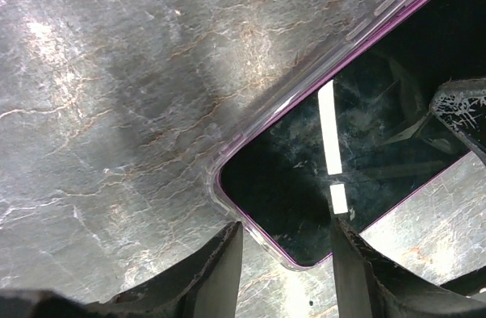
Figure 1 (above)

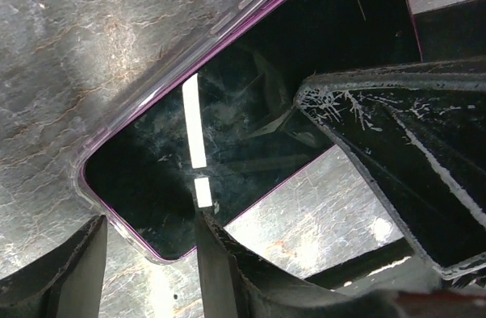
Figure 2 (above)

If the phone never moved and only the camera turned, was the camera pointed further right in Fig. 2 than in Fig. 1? yes
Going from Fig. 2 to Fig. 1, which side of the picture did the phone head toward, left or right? right
